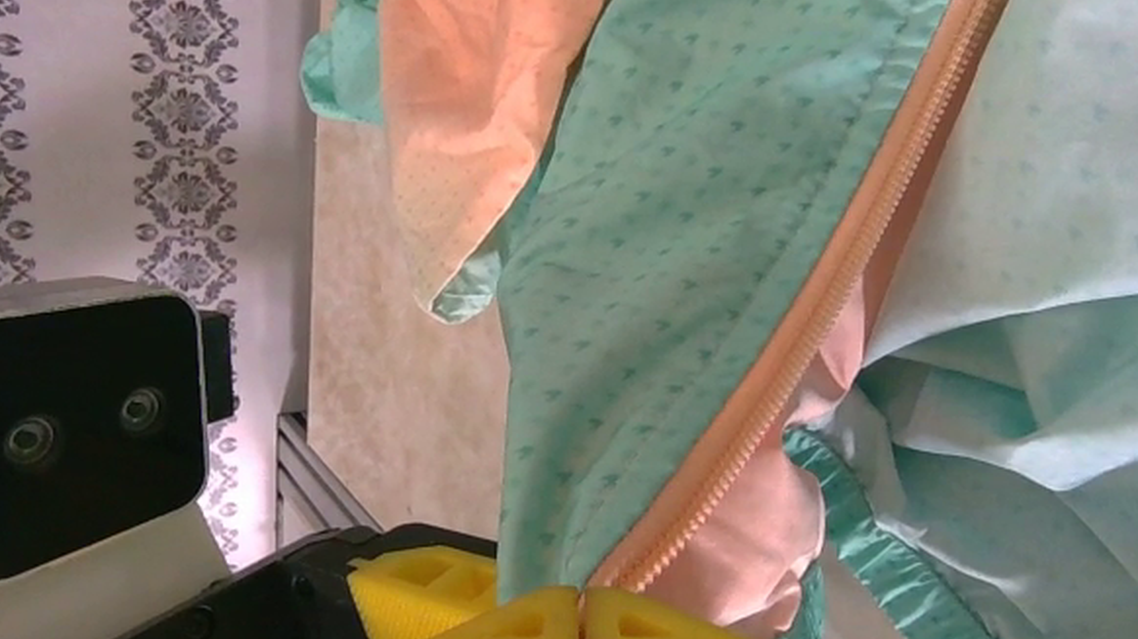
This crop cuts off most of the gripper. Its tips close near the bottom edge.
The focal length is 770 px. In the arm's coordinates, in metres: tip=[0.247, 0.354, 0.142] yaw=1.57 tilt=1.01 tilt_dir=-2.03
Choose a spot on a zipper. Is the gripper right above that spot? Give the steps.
Zipper: pixel (638, 567)
Where the gripper would land: (1038, 476)
Offset right in the picture ≈ -0.002 m
Offset up in the picture ≈ 0.004 m
Picture right, in the arm's axes = (cos(yaw), sin(yaw)) = (cos(1.57), sin(1.57)) = (0.001, 1.000)
Picture up, in the arm's axes = (-sin(yaw), cos(yaw)) = (-1.000, 0.001)
Move = offset right × picture right + offset up × picture up = -0.002 × (0.001, 1.000) + 0.004 × (-1.000, 0.001) = (-0.004, -0.002) m
New position = tip + move = (0.247, 0.354) + (-0.004, -0.002) = (0.243, 0.352) m
Length of the move = √((-0.004)² + (-0.002)²) = 0.004 m
Lined up (within 0.02 m)? 0.004 < 0.02, so yes
